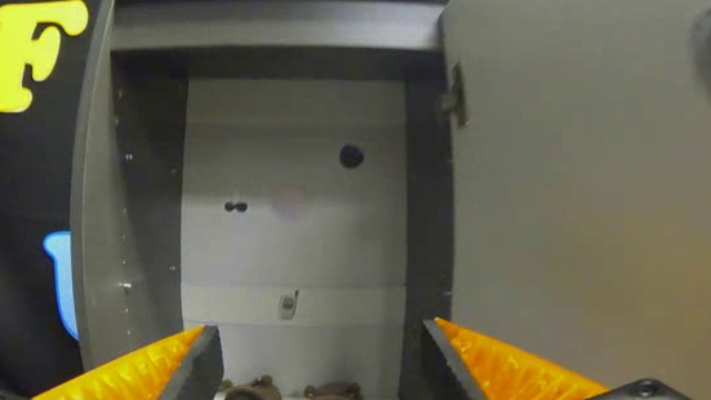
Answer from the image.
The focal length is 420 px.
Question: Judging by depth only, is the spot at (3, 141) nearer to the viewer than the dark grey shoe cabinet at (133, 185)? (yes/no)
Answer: No

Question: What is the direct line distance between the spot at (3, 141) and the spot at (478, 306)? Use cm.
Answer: I get 88.9 cm.

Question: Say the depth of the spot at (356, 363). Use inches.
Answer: It's 24.6 in away.

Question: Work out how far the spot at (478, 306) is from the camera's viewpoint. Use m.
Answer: 0.337 m from the camera.

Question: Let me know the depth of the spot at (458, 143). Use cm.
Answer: That's 38.2 cm.

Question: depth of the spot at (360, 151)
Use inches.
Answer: Its depth is about 24.2 in.

